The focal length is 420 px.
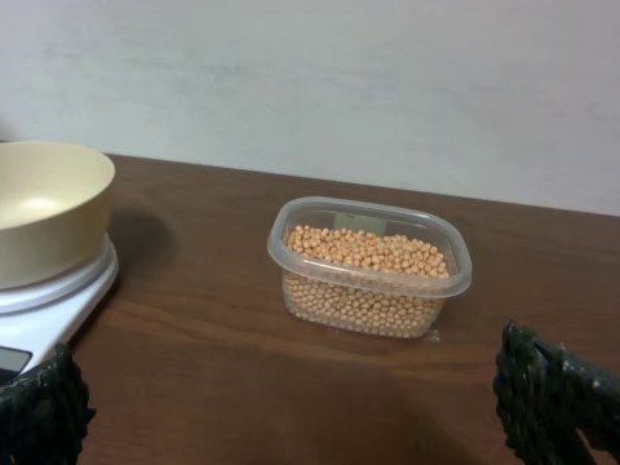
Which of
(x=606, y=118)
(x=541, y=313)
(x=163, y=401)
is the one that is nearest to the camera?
(x=163, y=401)

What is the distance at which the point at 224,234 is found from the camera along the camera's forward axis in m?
0.47

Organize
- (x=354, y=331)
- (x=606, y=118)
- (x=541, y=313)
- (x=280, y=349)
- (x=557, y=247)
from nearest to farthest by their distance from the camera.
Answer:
(x=280, y=349), (x=354, y=331), (x=541, y=313), (x=557, y=247), (x=606, y=118)

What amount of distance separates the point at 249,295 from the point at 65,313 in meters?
0.15

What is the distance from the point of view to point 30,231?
26.1 centimetres

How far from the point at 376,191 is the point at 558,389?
539mm

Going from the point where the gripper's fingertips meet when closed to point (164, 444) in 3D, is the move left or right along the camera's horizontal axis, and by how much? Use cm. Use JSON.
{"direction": "left", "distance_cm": 8.2}

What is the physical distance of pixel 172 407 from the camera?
27.3 centimetres

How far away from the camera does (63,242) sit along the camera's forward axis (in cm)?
28.7

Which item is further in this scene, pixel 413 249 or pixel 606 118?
pixel 606 118

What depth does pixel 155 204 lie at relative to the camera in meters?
0.51

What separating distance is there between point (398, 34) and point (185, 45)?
0.909 feet

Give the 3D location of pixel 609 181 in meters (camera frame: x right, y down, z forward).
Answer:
(0.407, -0.070, 0.600)

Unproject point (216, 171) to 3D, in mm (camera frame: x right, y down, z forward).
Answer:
(-139, -91, 612)

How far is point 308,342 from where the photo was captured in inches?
13.35

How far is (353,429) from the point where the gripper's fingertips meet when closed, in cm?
20.8

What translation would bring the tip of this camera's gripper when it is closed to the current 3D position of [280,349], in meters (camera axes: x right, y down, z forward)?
(-0.016, 0.057, 0.234)

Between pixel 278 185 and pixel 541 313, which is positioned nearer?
pixel 541 313

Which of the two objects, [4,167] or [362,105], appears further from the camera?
[362,105]

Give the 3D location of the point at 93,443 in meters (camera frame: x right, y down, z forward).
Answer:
(-0.132, 0.128, 0.244)

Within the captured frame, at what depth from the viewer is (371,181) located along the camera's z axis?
2.042 ft

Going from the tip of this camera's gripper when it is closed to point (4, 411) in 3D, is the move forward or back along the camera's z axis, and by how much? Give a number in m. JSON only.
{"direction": "back", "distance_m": 0.024}

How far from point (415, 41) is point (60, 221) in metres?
0.46

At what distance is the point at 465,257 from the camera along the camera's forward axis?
34.4 centimetres

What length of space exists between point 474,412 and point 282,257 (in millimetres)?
173

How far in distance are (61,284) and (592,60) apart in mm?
630

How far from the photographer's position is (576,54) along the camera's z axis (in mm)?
529
